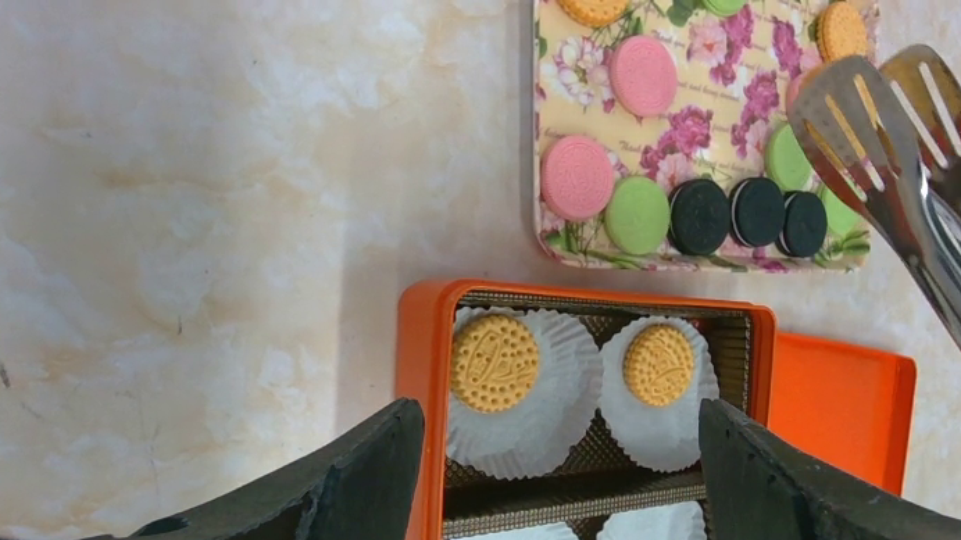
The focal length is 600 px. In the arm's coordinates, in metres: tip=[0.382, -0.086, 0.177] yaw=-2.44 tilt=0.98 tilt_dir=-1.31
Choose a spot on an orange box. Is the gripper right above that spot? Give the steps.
Orange box: at (432, 299)
Where the gripper would land: (380, 367)
Gap right in the image ~ 0.009 m
Gap up in the image ~ 0.032 m
Image right, in the arm's axes = (cos(yaw), sin(yaw)) = (cos(-2.44), sin(-2.44)) = (-0.764, -0.645)
Image up, in the arm's axes = (-sin(yaw), cos(yaw)) = (0.645, -0.764)
Move = gap right * image right + gap up * image up = 0.009 * (-0.764, -0.645) + 0.032 * (0.645, -0.764) = (0.014, -0.030) m
Target = tip + move = (0.382, -0.086) + (0.014, -0.030) = (0.396, -0.116) m
Distance to move = sqrt(0.014**2 + (-0.030)**2) = 0.033 m
Lined up (within 0.02 m)? 0.033 >= 0.02, so no
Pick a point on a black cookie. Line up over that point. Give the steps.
Black cookie: at (702, 215)
Where the gripper would land: (380, 367)
Gap right in the image ~ 0.188 m
Gap up in the image ~ 0.086 m
Image right, in the arm's axes = (cos(yaw), sin(yaw)) = (cos(-2.44), sin(-2.44)) = (-0.764, -0.645)
Image up, in the arm's axes = (-sin(yaw), cos(yaw)) = (0.645, -0.764)
Move = gap right * image right + gap up * image up = 0.188 * (-0.764, -0.645) + 0.086 * (0.645, -0.764) = (-0.088, -0.187) m
Target = tip + move = (0.382, -0.086) + (-0.088, -0.187) = (0.294, -0.273) m
Distance to move = sqrt((-0.088)**2 + (-0.187)**2) = 0.207 m
Lined up before moving (within 0.02 m)? 0.207 >= 0.02, so no
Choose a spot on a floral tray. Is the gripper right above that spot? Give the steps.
Floral tray: at (738, 54)
Where the gripper would land: (380, 367)
Gap right in the image ~ 0.225 m
Gap up in the image ~ 0.195 m
Image right, in the arm's axes = (cos(yaw), sin(yaw)) = (cos(-2.44), sin(-2.44)) = (-0.764, -0.645)
Image up, in the arm's axes = (-sin(yaw), cos(yaw)) = (0.645, -0.764)
Move = gap right * image right + gap up * image up = 0.225 * (-0.764, -0.645) + 0.195 * (0.645, -0.764) = (-0.046, -0.294) m
Target = tip + move = (0.382, -0.086) + (-0.046, -0.294) = (0.336, -0.380) m
Distance to move = sqrt((-0.046)**2 + (-0.294)**2) = 0.298 m
Lined up (within 0.02 m)? 0.298 >= 0.02, so no
